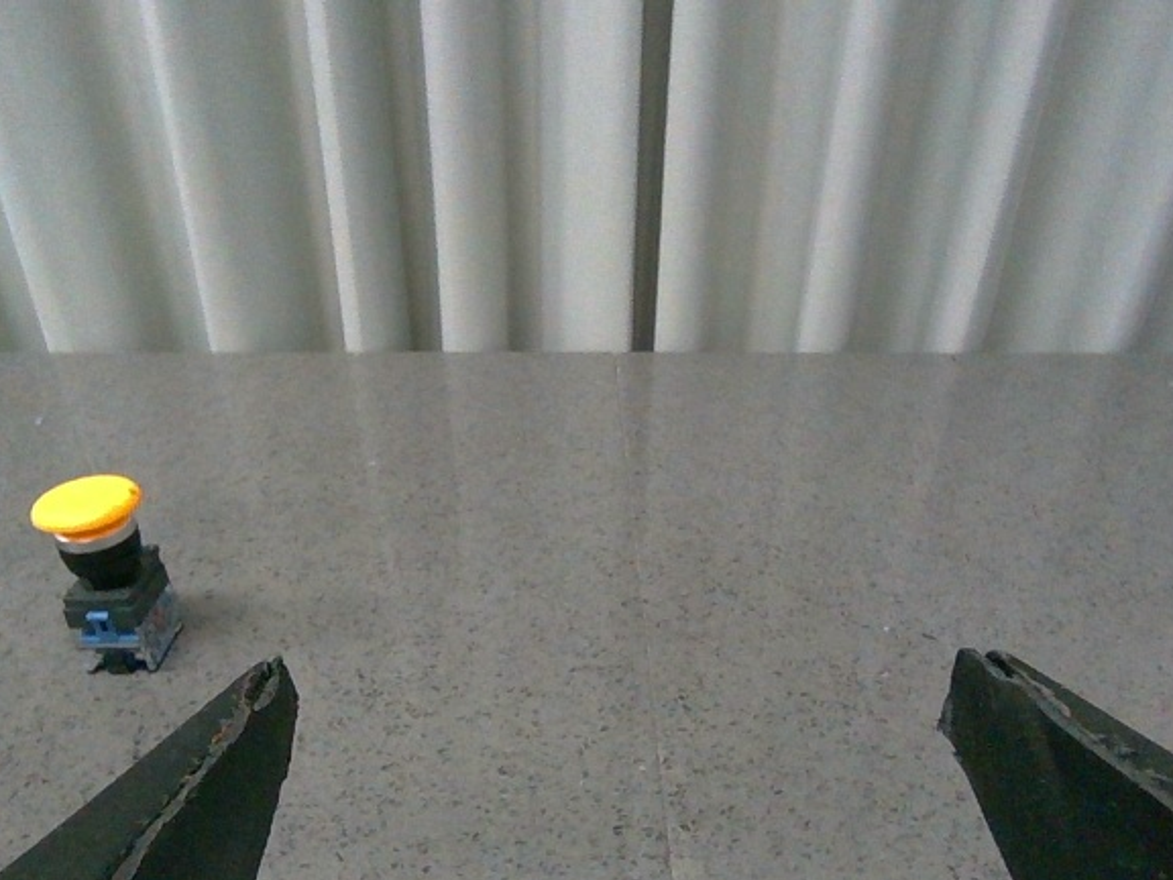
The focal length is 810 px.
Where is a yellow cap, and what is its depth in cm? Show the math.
Position in the image: (86, 508)
Edge pixels: (33, 507), (137, 507)
Size in pixels = 137 − 33 = 104 px
Physical size ≈ 3.8 cm
Distance = focal length × physical size ÷ size in pixels = 810 × 3.8 ÷ 104 = 29.6 cm
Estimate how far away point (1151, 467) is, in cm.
48.3
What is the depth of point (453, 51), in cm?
56.6
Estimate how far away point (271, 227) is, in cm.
65.2
